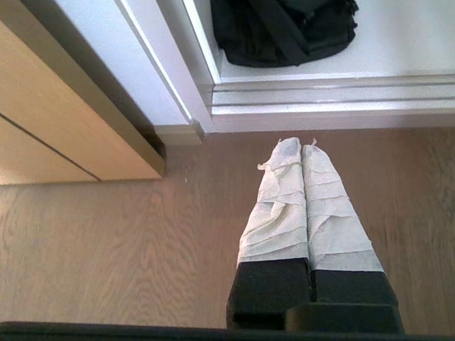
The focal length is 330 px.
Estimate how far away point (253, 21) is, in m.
0.704
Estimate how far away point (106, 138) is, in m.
0.584
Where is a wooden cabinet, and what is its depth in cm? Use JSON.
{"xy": [21, 120], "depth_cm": 52.5}
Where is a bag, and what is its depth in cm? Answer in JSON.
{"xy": [282, 20], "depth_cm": 69.8}
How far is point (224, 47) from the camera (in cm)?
75.6
